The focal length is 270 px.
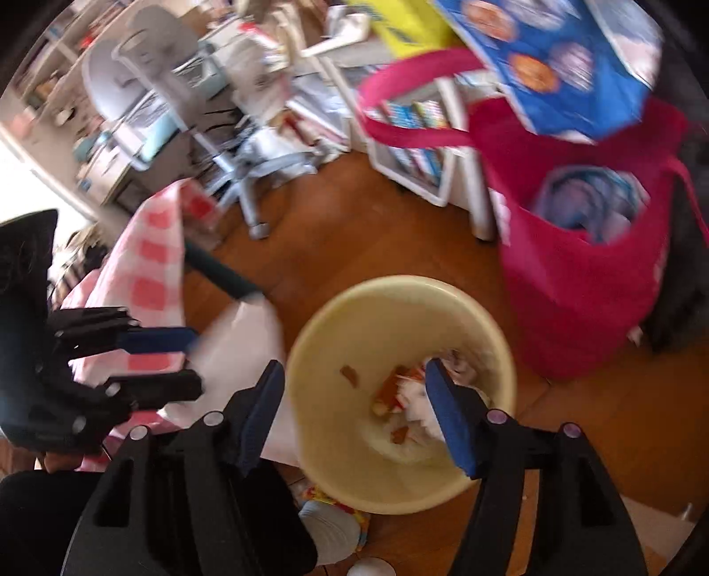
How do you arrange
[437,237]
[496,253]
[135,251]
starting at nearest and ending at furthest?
[135,251]
[496,253]
[437,237]

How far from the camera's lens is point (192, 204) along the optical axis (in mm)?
477

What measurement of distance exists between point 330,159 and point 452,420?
101.4 centimetres

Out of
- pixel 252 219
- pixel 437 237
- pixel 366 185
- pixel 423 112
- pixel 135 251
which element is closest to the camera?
pixel 135 251

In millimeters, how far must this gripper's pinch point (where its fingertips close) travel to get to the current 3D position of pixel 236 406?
65

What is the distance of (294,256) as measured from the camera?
0.73 meters

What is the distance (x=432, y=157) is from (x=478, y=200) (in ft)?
0.52

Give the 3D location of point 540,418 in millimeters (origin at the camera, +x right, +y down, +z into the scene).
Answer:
(285, 184, 317)

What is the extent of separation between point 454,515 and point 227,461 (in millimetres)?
432

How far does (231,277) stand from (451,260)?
20.06 inches

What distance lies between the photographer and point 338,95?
0.50 metres

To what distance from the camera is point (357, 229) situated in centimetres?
66.8

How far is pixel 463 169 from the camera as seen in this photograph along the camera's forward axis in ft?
1.18

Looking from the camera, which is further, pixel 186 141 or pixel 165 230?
pixel 186 141

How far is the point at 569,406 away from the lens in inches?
11.77

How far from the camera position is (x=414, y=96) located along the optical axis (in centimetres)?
40.3

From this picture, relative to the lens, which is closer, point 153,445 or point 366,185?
point 153,445

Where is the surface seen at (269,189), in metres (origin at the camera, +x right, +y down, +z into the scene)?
(-0.341, -0.434, 0.996)

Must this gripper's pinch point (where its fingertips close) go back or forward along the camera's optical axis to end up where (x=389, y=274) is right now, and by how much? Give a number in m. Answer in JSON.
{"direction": "forward", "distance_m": 0.435}

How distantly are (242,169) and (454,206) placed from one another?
29.63 inches

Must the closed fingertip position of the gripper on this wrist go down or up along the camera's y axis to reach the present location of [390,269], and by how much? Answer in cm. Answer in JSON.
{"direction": "up", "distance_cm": 9.6}

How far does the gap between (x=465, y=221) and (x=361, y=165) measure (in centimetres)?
43.3

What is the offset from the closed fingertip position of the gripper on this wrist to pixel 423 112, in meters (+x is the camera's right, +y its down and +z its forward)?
(0.123, -0.368, 0.266)

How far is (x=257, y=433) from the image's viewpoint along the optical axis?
0.07m

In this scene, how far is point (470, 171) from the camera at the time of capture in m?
0.34

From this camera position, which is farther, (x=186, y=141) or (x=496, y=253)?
(x=186, y=141)

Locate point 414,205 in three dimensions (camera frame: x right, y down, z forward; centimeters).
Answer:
(14.3, -22.1, 61.9)
